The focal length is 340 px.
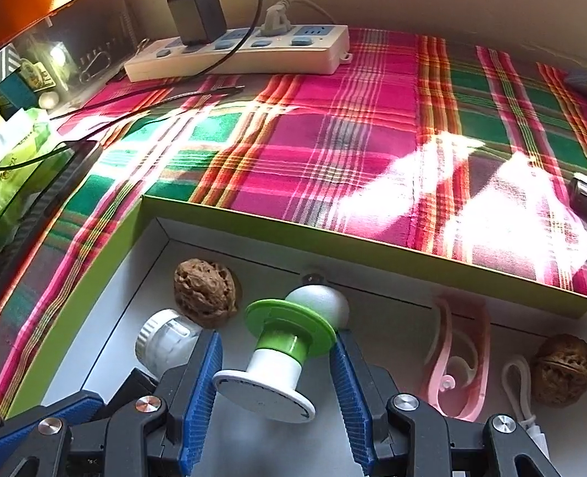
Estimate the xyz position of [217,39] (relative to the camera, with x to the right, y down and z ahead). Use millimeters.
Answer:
(-77, -215, 312)

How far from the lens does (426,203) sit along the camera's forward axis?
0.555 ft

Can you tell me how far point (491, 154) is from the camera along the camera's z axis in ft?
0.61

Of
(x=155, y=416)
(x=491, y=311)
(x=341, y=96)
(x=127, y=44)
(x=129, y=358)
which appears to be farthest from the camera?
(x=127, y=44)

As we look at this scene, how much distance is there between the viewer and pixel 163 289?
0.16 m

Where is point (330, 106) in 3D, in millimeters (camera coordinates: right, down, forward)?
(28, -98, 237)

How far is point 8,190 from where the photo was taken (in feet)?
0.74

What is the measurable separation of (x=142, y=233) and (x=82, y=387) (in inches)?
3.27

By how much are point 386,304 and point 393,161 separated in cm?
9.5

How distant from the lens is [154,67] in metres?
0.32

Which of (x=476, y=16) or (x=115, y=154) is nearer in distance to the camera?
(x=115, y=154)

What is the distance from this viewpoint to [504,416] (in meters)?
0.07

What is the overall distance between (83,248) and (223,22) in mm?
284

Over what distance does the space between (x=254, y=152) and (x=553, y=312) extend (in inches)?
7.36

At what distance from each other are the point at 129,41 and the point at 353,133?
452 millimetres

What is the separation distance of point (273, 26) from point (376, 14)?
0.15 m

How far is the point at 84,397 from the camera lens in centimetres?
9.8

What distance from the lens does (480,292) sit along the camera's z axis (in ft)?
0.36

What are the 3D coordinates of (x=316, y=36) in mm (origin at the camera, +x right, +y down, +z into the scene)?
(24, -187, 273)

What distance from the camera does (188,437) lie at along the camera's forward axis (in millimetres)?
67

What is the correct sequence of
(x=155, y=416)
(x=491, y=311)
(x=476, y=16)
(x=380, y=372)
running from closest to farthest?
(x=155, y=416) → (x=380, y=372) → (x=491, y=311) → (x=476, y=16)

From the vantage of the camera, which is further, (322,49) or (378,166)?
(322,49)

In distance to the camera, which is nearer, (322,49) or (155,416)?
(155,416)
